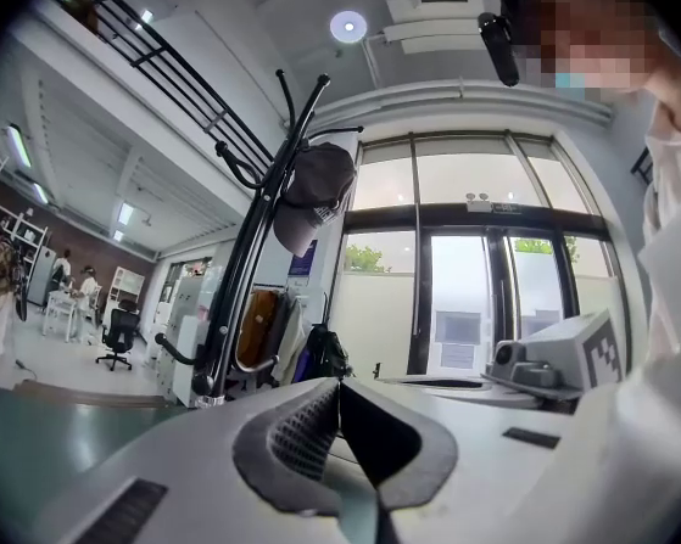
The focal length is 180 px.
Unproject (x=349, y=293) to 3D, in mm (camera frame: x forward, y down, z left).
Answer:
(2002, 242, -95)

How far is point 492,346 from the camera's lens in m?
1.258

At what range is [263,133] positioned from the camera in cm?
259.6

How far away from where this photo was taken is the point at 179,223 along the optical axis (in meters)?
2.834

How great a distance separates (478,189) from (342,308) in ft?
7.388

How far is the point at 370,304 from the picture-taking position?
1.863 meters

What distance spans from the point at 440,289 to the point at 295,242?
1688 mm

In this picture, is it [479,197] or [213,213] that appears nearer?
[479,197]

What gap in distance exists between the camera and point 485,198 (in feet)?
5.519

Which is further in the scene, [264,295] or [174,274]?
[174,274]

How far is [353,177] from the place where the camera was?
0.384 meters

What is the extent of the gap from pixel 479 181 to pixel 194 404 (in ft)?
14.103

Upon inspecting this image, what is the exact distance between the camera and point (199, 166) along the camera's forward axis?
4.964 ft

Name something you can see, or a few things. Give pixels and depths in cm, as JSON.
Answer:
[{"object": "rack", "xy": [236, 301], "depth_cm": 26.3}]

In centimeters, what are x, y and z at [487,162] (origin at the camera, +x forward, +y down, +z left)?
(202.0, -161.0, -209.5)

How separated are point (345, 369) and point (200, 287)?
2061mm

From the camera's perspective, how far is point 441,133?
8.046ft

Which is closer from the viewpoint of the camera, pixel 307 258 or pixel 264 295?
pixel 264 295
